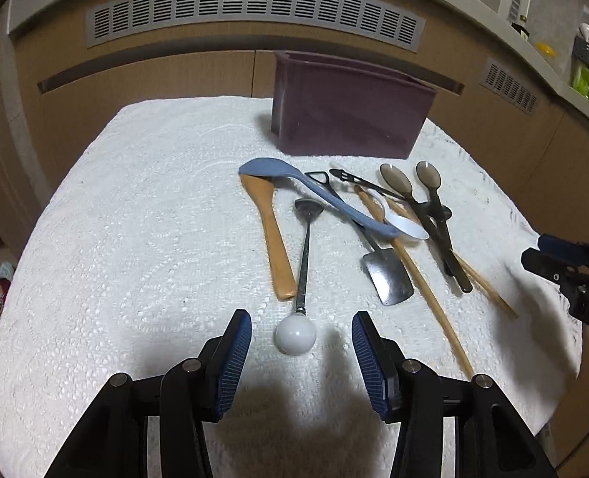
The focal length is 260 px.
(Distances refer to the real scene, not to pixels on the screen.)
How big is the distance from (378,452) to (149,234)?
209mm

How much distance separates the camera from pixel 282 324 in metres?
0.131

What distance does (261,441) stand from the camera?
96mm

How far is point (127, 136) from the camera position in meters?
0.270

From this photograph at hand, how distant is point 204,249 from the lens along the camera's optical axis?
0.563 feet

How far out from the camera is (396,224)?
21.0 cm

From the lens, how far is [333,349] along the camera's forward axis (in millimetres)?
136

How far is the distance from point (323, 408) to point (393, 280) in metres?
0.101

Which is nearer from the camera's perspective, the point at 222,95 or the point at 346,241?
the point at 346,241

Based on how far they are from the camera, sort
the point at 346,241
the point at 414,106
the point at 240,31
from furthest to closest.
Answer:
the point at 240,31, the point at 414,106, the point at 346,241

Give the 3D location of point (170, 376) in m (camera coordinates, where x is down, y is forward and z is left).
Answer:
(0.044, 0.067, 0.040)

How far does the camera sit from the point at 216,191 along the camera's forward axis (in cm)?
21.4

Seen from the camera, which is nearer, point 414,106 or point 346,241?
point 346,241

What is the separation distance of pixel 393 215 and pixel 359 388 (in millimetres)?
153

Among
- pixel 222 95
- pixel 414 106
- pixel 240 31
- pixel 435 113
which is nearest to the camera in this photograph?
pixel 414 106

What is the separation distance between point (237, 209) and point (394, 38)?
1.377 feet

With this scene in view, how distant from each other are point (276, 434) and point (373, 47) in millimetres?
516

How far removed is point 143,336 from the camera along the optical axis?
12.4 cm

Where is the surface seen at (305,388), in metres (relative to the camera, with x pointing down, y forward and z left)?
(0.079, 0.119, -0.006)

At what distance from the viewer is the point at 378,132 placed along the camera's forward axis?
26.5 centimetres

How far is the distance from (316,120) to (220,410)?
0.825ft

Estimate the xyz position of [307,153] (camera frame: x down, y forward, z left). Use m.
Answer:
(-0.093, 0.270, -0.014)

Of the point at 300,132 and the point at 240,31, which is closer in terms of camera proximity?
the point at 300,132
